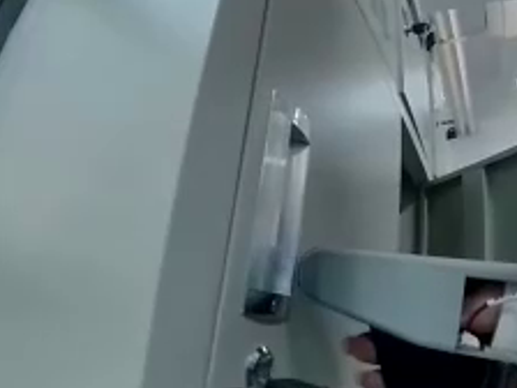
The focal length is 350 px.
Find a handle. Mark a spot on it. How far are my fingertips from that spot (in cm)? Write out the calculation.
Where the fingertips would meet: at (268, 385), depth ~ 11.0 cm
Handle: at (287, 135), depth ~ 17.4 cm
Ahead = object depth - fingertip depth = 17.4 - 11.0 = 6.4 cm
Right of the fingertips ~ 1.4 cm
Down from the fingertips ~ -9.9 cm
Distance = sqrt(ahead**2 + right**2 + down**2) = sqrt(6.4**2 + 1.4**2 + (-9.9)**2) = 11.9 cm
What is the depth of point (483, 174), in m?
0.465
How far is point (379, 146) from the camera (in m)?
0.314
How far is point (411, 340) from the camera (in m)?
0.116
